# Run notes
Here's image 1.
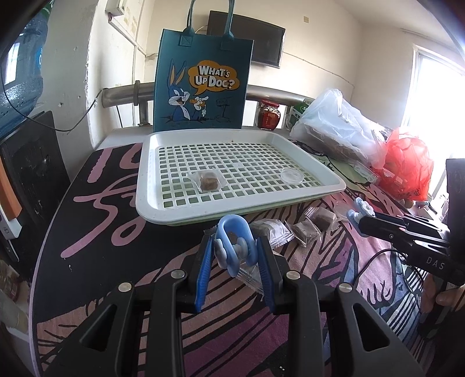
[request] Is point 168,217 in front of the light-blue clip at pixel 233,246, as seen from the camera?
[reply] No.
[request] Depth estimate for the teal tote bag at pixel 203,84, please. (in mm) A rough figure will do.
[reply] About 411 millimeters.
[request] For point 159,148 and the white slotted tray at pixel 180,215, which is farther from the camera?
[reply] Point 159,148.
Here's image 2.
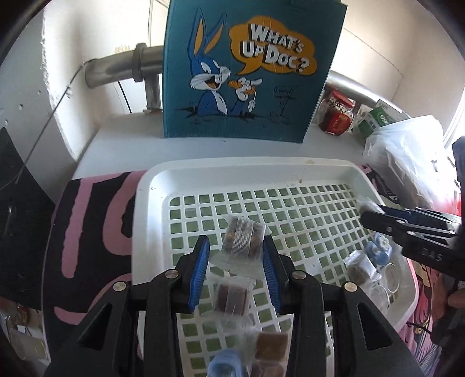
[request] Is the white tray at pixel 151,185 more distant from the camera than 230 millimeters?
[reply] No.
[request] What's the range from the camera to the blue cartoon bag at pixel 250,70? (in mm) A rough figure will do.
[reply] About 219 millimeters.
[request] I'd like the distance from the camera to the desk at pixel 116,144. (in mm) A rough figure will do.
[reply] About 238 millimeters.
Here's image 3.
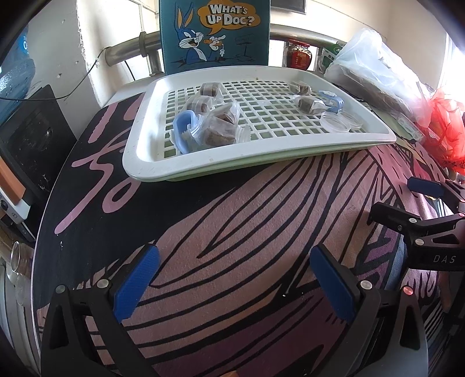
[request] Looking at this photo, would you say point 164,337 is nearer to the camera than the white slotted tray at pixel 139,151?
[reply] Yes.
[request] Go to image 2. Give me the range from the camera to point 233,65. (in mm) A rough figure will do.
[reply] About 210 millimeters.
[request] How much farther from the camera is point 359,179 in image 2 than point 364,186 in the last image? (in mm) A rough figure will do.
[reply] 86 millimeters.
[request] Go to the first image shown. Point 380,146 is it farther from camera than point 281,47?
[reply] No.
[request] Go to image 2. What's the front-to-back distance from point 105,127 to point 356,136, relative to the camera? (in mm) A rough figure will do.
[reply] About 138 millimeters.
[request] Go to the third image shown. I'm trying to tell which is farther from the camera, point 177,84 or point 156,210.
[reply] Point 177,84.
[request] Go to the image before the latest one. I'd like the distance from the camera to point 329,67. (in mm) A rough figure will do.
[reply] About 203 millimeters.
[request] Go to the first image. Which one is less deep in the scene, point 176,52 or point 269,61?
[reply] Point 176,52.
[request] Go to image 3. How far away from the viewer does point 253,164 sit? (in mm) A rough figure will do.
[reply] About 152 millimeters.
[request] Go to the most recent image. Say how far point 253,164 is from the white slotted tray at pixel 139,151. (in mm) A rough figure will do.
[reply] About 96 millimeters.
